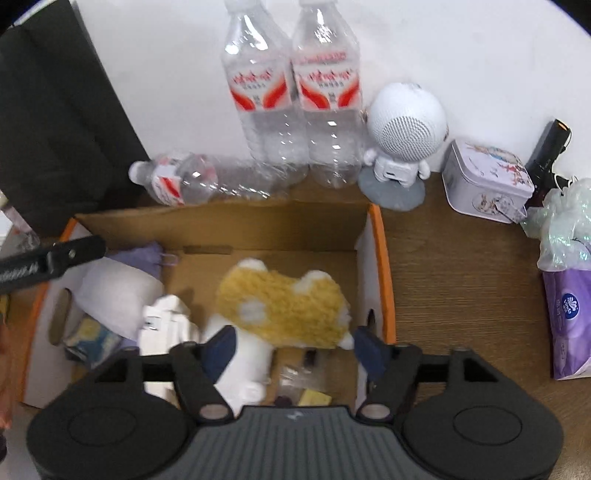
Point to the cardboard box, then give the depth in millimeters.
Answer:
(377, 259), 190 millimeters

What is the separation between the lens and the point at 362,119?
0.772ft

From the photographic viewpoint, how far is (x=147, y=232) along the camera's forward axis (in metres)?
0.259

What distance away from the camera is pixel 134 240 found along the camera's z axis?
0.890ft

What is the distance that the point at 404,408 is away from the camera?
0.061 m

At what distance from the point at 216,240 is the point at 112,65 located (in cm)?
26.9

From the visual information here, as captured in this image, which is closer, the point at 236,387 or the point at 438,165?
the point at 236,387

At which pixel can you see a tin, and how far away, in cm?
[488, 177], 23.2 cm

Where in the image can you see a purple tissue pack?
[571,314]

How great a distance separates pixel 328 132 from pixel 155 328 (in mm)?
241

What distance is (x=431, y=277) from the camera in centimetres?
24.9

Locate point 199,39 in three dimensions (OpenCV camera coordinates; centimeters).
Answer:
(-10.2, -23.5, 19.9)

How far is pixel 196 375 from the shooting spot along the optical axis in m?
0.071

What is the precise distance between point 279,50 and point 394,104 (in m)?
0.113

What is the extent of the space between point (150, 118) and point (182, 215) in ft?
0.598

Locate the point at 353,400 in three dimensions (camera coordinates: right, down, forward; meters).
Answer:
(0.044, 0.107, 0.198)

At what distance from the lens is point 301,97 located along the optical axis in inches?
8.45

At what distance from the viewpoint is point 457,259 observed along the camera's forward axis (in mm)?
256

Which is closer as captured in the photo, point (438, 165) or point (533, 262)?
point (533, 262)

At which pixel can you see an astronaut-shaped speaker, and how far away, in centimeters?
(401, 137), 21.9 centimeters

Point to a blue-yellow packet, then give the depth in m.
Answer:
(92, 334), 0.215 m

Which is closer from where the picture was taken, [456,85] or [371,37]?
[371,37]
